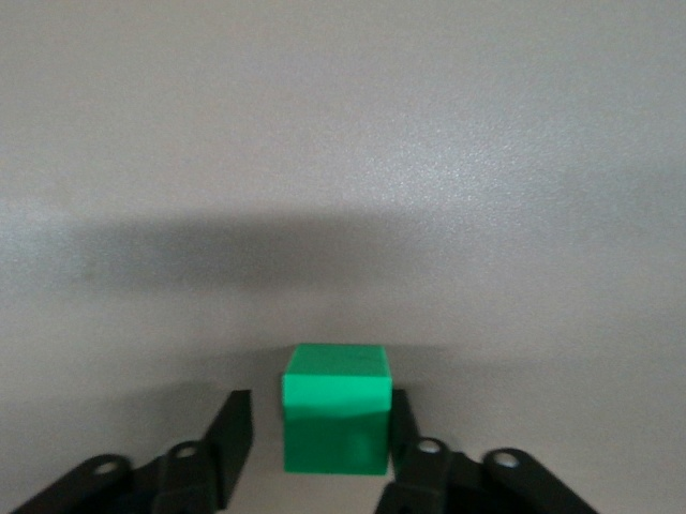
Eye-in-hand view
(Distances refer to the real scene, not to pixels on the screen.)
Going straight from the spot at pixel [74, 341] to the spot at pixel [40, 126] covers 9 centimetres.
The direct distance between the spot at pixel [15, 174] and the spot at pixel [329, 65] works out to 13 centimetres.
From the lens, the spot at pixel [513, 57] is about 15 centimetres away.
